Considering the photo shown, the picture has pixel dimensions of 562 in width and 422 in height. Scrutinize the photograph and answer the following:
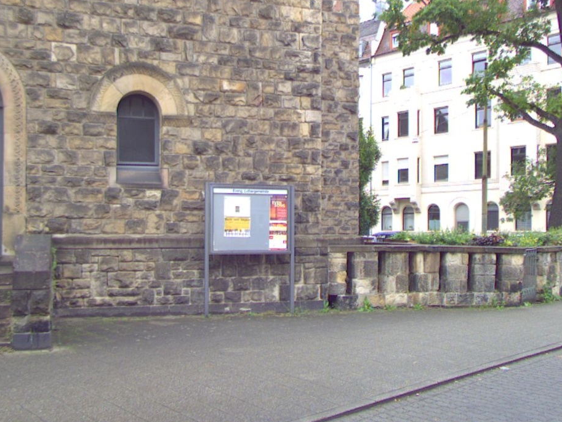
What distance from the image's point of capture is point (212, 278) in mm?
9466

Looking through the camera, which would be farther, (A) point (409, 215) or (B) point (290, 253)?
(A) point (409, 215)

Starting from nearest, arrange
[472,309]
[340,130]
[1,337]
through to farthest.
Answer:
[1,337], [472,309], [340,130]

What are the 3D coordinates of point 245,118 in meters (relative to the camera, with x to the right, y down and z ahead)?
(-0.59, -1.43, 9.92)

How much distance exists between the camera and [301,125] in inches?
405

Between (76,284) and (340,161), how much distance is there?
7094 millimetres

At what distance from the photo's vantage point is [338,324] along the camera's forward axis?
870 centimetres

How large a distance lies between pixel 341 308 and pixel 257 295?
1516 millimetres

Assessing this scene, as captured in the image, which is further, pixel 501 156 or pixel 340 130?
pixel 501 156

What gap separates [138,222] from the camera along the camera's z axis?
9.27 metres

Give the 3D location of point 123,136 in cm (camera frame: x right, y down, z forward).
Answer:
(-284, -129, 1090)

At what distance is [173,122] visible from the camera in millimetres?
9520

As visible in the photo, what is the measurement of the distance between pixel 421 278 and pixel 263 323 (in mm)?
3512

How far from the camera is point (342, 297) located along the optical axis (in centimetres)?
1031

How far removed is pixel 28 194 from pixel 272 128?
3950mm

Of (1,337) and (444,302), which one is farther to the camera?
(444,302)

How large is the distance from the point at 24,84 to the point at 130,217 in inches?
94.9

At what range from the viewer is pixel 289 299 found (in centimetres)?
1004

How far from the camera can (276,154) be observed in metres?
10.1

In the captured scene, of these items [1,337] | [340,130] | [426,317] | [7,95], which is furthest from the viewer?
[340,130]

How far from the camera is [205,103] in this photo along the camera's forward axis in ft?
31.9

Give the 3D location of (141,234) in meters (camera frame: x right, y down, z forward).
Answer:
(-2.15, 0.35, 9.33)

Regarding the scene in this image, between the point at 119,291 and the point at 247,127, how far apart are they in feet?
10.6
